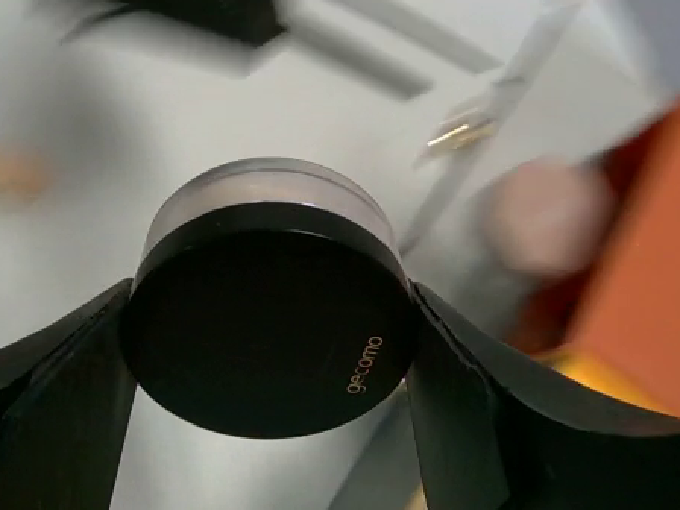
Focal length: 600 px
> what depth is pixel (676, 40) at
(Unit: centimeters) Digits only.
56.3
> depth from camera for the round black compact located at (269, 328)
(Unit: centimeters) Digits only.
12.3
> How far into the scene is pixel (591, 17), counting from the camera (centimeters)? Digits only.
63.7
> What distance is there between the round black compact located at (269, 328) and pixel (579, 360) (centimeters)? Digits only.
17.9
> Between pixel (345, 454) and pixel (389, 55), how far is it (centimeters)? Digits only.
36.3
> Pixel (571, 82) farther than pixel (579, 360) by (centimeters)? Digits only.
34.8
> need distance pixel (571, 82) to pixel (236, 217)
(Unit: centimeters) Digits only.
57.7
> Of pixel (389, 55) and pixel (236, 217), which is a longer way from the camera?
pixel (389, 55)
